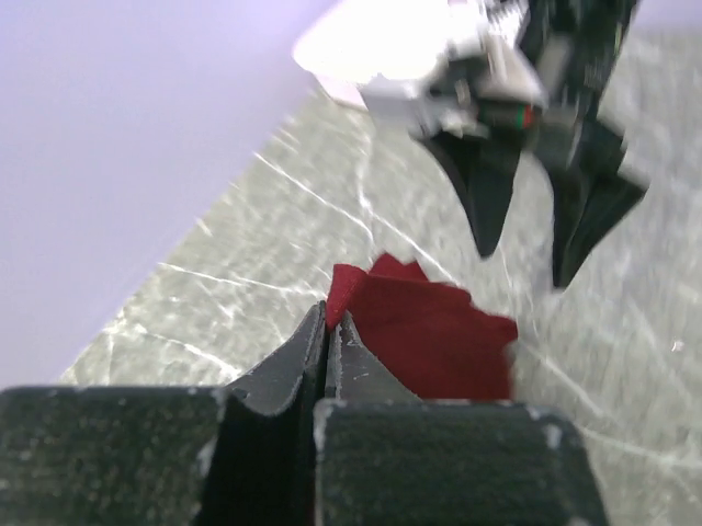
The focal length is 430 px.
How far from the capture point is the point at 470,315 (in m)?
0.406

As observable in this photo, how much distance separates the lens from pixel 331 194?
0.599 m

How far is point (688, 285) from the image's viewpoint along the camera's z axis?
35.8cm

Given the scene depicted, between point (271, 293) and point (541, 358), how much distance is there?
0.314 m

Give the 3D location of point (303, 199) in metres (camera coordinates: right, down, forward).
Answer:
(-0.066, -0.094, 0.616)

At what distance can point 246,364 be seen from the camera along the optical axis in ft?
1.596

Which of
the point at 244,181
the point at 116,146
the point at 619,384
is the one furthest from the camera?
the point at 244,181

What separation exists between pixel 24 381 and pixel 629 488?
2.258 feet

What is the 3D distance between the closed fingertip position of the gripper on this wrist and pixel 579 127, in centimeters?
14.5

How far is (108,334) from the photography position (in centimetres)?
60.9

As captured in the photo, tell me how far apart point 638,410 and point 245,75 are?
0.672m

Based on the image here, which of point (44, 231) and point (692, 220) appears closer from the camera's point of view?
point (692, 220)

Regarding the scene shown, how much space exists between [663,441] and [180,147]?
2.155 ft

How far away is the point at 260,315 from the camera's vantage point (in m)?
0.521

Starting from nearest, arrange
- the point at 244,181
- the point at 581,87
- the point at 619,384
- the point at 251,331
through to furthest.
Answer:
the point at 581,87, the point at 619,384, the point at 251,331, the point at 244,181

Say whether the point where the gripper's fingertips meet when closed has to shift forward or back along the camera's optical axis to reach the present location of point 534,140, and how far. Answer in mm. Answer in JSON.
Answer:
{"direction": "forward", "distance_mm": 53}

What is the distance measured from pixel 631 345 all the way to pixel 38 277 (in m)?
0.664

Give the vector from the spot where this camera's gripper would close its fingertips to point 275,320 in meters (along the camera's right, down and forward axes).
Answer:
(-0.081, 0.047, 0.358)

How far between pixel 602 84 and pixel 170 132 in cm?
56.7

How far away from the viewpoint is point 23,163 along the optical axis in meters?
0.499

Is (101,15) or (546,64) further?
(101,15)

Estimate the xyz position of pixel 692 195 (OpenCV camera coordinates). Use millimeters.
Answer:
(325, -67, 402)

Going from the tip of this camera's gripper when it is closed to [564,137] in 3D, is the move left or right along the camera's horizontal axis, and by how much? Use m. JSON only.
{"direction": "right", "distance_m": 0.103}

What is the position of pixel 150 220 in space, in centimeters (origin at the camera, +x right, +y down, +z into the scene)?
(-29.6, -6.7, 63.7)

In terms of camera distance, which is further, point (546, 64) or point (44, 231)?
point (44, 231)

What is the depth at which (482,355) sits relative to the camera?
0.382 meters

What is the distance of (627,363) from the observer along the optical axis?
342 millimetres
